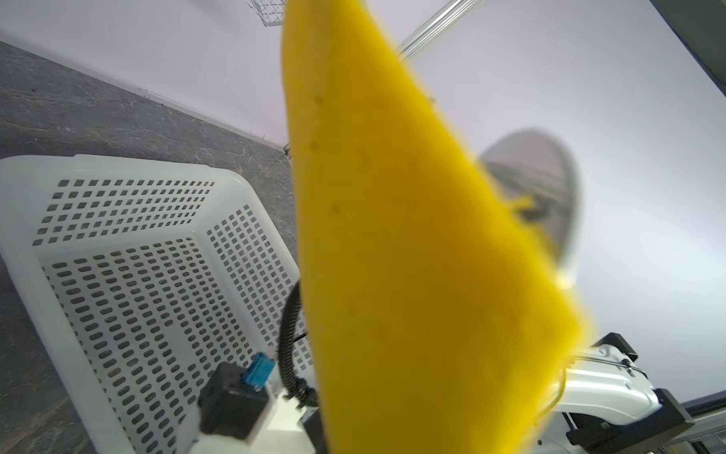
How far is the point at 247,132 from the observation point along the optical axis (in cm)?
70.9

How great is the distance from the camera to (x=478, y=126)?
0.70 m

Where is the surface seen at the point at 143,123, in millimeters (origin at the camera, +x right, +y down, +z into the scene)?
(-363, -161, 452)

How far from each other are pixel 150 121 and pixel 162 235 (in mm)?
214

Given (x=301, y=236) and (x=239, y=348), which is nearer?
(x=301, y=236)

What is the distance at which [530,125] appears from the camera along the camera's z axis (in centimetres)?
66.2

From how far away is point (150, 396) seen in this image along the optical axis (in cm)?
29.6

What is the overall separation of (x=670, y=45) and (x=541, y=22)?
267mm

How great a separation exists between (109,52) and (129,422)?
1.606 feet

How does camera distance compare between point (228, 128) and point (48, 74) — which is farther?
point (228, 128)

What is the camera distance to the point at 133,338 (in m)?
0.30

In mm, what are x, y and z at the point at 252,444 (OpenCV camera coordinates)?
(-67, 123, 170)

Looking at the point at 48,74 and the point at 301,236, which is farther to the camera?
the point at 48,74

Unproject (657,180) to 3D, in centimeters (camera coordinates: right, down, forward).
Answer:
(65.0, -9.7, 57.5)

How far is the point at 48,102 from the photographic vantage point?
1.146 ft

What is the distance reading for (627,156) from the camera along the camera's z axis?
0.59 meters

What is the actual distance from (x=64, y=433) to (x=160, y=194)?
8.57 inches

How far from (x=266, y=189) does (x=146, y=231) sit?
1.031ft

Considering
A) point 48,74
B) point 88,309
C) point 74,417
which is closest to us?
point 74,417

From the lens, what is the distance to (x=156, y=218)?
1.168 feet

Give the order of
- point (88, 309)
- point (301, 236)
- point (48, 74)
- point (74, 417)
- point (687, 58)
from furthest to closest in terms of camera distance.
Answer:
point (687, 58)
point (48, 74)
point (88, 309)
point (74, 417)
point (301, 236)

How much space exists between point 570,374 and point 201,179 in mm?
464

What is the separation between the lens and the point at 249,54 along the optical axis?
1.829 feet
